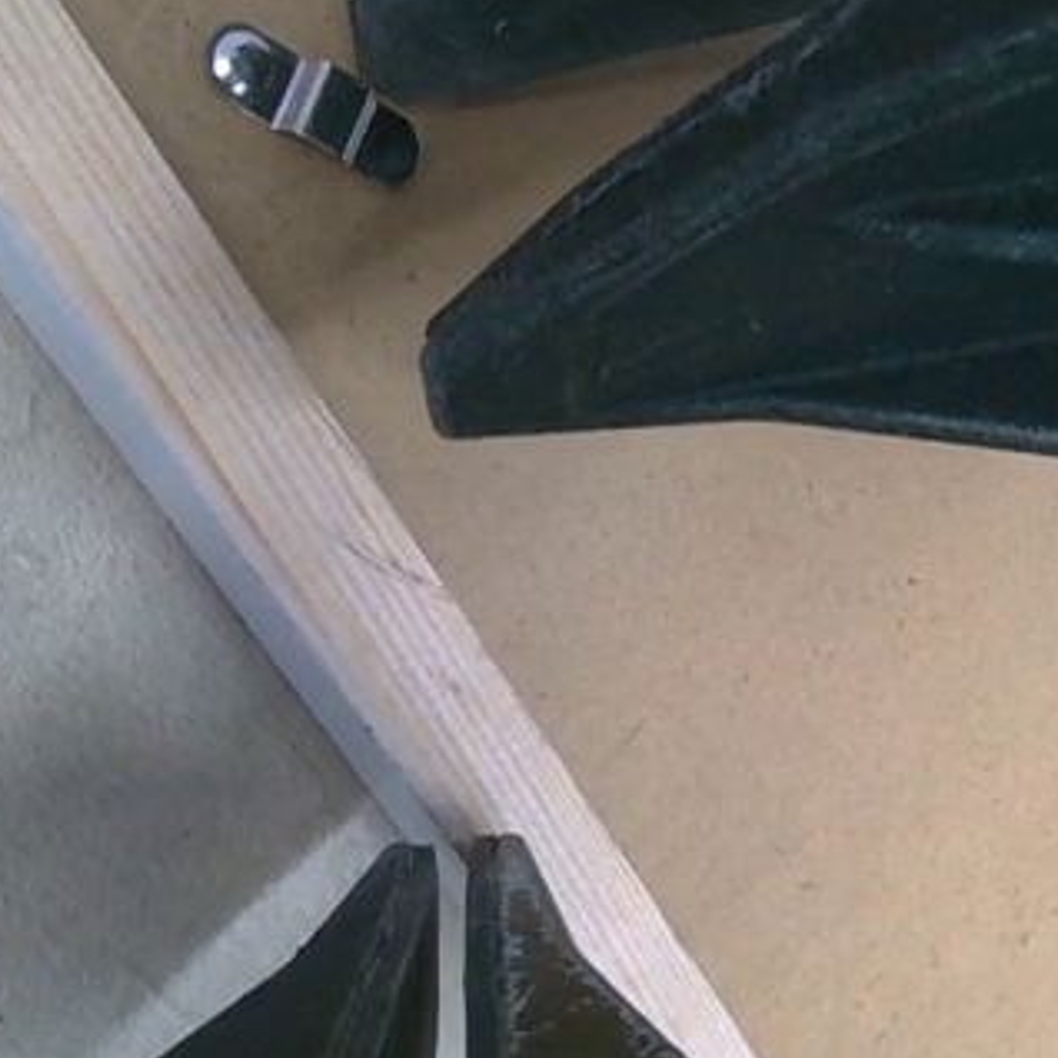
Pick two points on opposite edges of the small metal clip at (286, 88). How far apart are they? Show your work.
Actual size ≈ 2.2 cm
Endpoints: (210, 50), (418, 154)
Size in the image = sqrt((418 - 210)^2 + (154 - 50)^2) = 233 px
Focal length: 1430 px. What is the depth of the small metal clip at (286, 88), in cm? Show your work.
Depth = focal length * actual size / size in the image = 1430 * 2.2 / 233 = 13.5 cm
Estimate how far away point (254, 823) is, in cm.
15.8
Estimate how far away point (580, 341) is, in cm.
10.9
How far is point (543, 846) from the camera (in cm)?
15.7
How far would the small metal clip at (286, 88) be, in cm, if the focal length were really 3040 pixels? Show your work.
Depth = focal length * actual size / size in the image = 3040 * 2.2 / 233 = 28.7 cm
